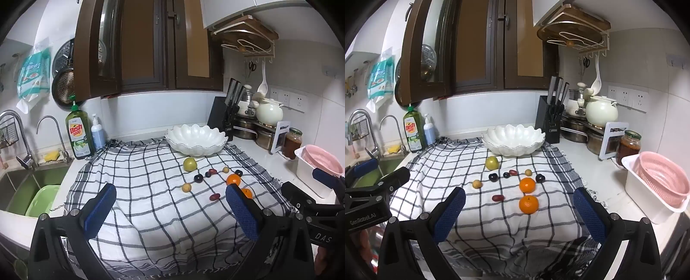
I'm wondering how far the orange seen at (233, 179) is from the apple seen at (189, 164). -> Approx. 15 cm.
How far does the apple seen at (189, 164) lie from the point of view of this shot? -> Approx. 43 cm.
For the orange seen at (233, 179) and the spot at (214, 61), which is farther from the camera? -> The spot at (214, 61).
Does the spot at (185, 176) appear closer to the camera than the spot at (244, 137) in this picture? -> Yes.
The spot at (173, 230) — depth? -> Approx. 25 cm.
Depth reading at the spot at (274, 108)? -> Approx. 47 cm.
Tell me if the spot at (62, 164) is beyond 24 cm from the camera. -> Yes.
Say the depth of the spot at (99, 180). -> Approx. 40 cm.
